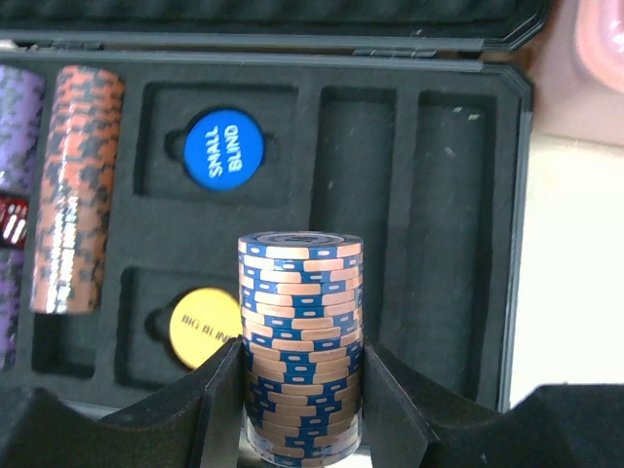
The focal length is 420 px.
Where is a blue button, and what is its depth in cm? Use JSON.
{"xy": [224, 140], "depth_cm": 25.1}
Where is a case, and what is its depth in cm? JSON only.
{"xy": [393, 122], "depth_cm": 23.0}
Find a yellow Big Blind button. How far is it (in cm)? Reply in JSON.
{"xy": [204, 326], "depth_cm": 24.8}
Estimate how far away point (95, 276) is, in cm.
23.5
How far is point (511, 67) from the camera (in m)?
0.215
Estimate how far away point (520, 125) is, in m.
0.215
